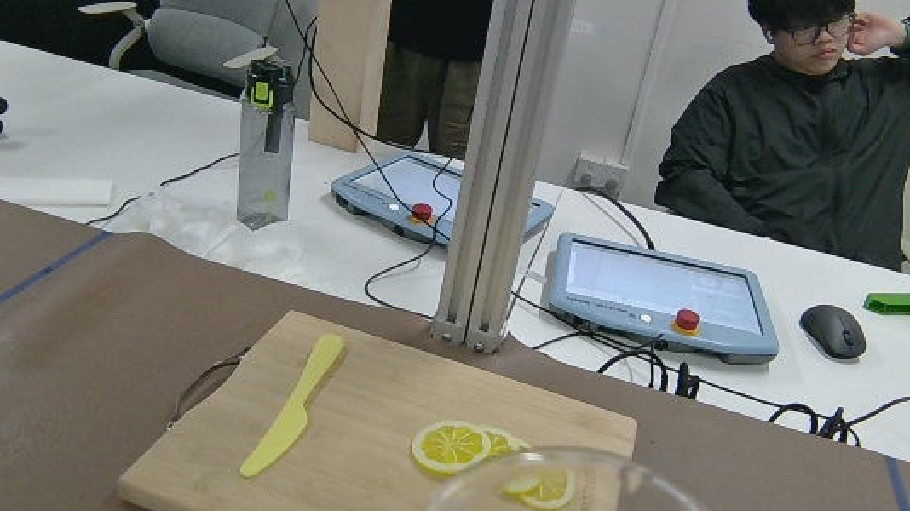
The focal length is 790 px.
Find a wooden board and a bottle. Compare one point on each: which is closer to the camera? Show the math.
Wooden board: at (334, 510), depth ≈ 53.3 cm
Bottle: at (270, 86), depth ≈ 99.2 cm
Comparison: 53.3 < 99.2
Closer: wooden board
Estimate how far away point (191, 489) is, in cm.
52.5
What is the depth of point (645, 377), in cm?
93.2
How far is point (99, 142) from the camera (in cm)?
125.9
